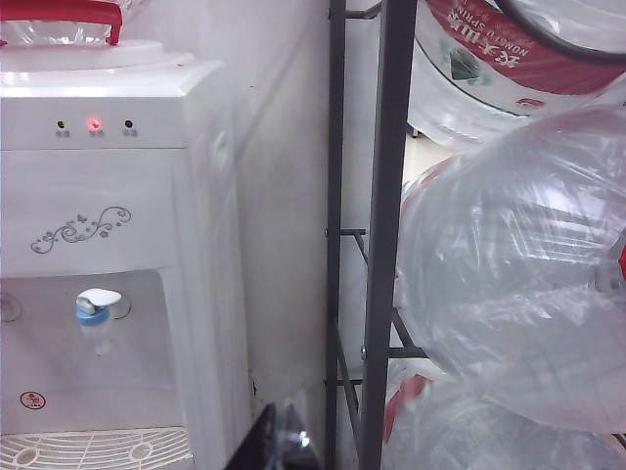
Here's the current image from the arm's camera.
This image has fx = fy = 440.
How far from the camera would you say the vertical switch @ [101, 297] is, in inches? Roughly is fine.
15in
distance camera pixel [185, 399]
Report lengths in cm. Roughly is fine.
45cm
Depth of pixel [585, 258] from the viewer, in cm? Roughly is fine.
27cm
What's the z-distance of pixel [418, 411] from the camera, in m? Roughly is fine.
0.56m
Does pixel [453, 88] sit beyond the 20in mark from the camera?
no
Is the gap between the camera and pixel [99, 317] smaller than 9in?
no
